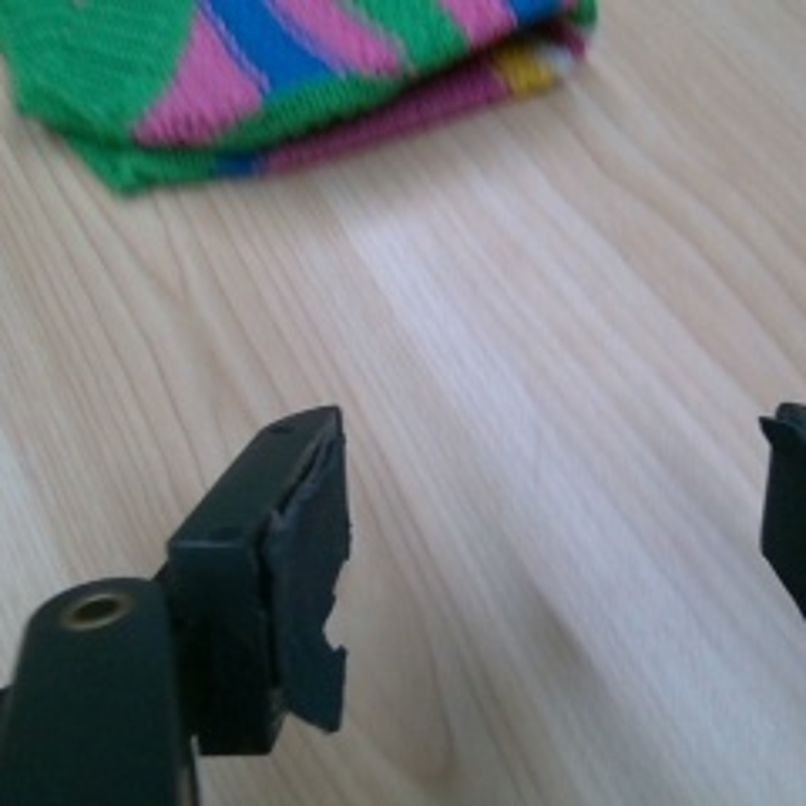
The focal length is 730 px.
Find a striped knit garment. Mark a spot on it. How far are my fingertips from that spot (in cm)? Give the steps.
Where the fingertips would meet: pixel (553, 445), depth ≈ 11.2 cm
Striped knit garment: pixel (193, 92), depth ≈ 15.7 cm
Forward = object depth - fingertip depth = 15.7 - 11.2 = 4.5 cm
Right of the fingertips ≈ -7.4 cm
Down from the fingertips ≈ -7.4 cm
Total distance = √(forward² + right² + down²) = √(4.5² + (-7.4)² + (-7.4)²) = 11.4 cm
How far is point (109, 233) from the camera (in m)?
0.153
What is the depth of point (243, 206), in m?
0.162
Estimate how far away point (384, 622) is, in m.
0.132
